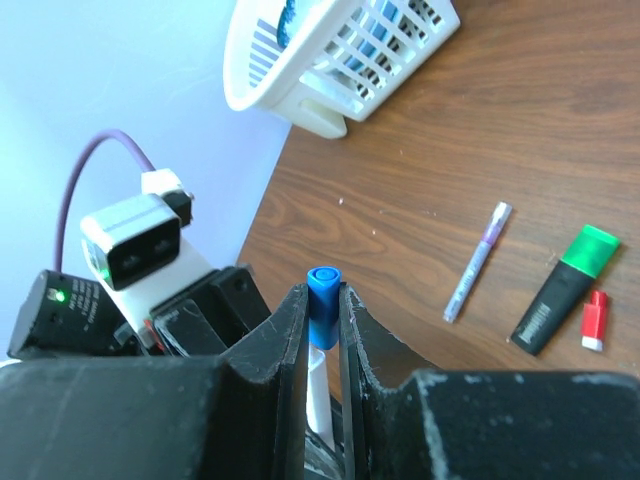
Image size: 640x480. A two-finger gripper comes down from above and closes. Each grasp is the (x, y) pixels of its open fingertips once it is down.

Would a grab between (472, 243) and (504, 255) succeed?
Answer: Yes

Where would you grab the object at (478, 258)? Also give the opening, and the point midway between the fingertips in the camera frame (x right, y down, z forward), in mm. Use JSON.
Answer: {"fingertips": [[465, 259], [493, 271]], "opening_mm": 31, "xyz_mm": [139, 17, 359]}

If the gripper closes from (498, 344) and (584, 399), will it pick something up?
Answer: No

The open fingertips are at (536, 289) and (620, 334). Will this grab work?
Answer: Yes

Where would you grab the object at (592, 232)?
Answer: [[535, 278], [628, 330]]

